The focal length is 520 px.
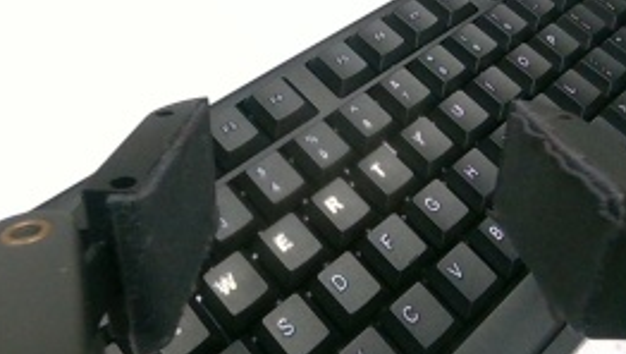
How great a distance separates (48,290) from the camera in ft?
0.22

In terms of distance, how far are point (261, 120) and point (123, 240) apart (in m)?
0.10

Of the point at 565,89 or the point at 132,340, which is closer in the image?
the point at 132,340

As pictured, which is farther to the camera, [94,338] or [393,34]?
[393,34]

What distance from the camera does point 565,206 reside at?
0.09 meters

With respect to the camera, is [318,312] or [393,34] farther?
[393,34]

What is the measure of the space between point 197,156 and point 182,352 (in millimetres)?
54

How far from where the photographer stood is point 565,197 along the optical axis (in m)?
0.09

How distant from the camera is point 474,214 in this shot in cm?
15.9

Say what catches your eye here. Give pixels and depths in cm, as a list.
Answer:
- keyboard [536, 56]: 19.1 cm

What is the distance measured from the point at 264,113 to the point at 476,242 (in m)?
0.08

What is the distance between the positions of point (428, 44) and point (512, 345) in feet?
0.36

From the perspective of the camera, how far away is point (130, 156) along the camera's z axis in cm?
8.9

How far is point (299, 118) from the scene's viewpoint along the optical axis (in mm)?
170

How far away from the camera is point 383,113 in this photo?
17.0 centimetres

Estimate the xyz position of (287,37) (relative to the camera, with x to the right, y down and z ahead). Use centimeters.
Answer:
(-1.0, -5.8, 21.6)

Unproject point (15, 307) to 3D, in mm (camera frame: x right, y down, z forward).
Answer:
(-36, 16, 63)

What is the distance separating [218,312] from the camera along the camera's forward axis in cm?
13.5
